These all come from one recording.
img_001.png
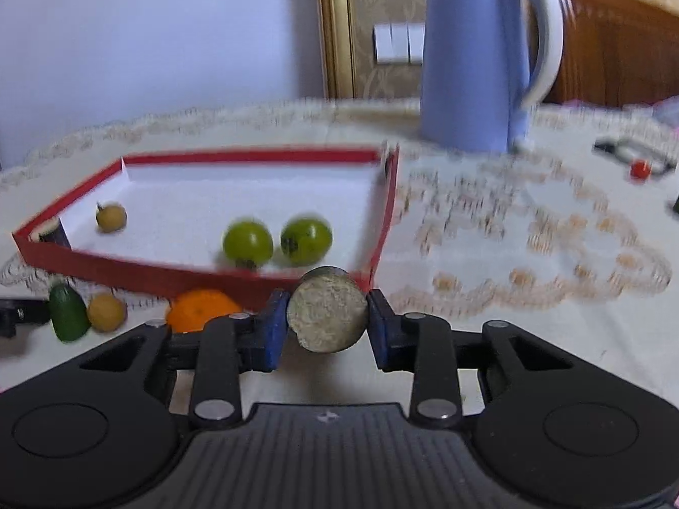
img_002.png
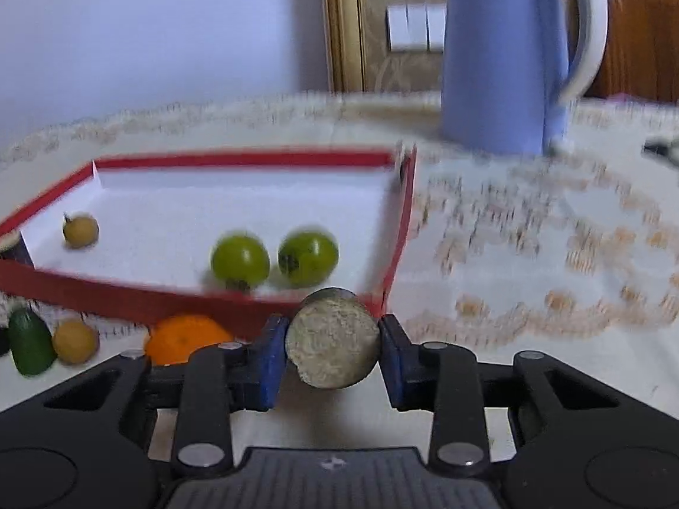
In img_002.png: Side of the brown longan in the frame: left.
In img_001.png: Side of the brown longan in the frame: left.
